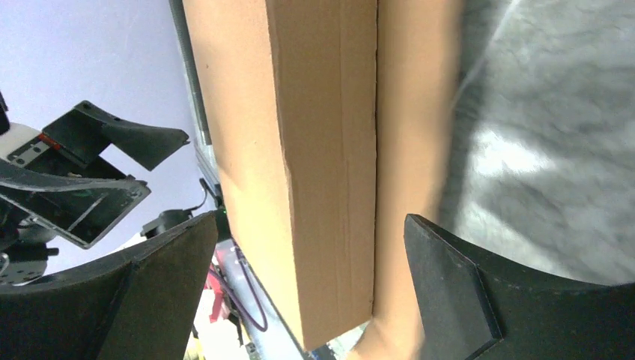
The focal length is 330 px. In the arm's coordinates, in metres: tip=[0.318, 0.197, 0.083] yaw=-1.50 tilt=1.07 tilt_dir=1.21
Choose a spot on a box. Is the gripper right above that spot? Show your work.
Box: pixel (285, 56)
Going straight down, the gripper lands at: (420, 181)
Offset right in the picture ≈ -0.037 m
Offset up in the picture ≈ 0.066 m
Picture right, in the arm's axes = (cos(yaw), sin(yaw)) = (cos(-1.50), sin(-1.50)) = (0.071, -0.997)
Picture up, in the arm's axes = (-sin(yaw), cos(yaw)) = (0.997, 0.071)
Move = offset right × picture right + offset up × picture up = -0.037 × (0.071, -0.997) + 0.066 × (0.997, 0.071) = (0.063, 0.042) m
Goal = tip + move = (0.318, 0.197) + (0.063, 0.042) = (0.381, 0.239) m
Distance to move = √(0.063² + 0.042²) = 0.076 m
Lined up (within 0.02 m)? 0.076 ≥ 0.02, so no
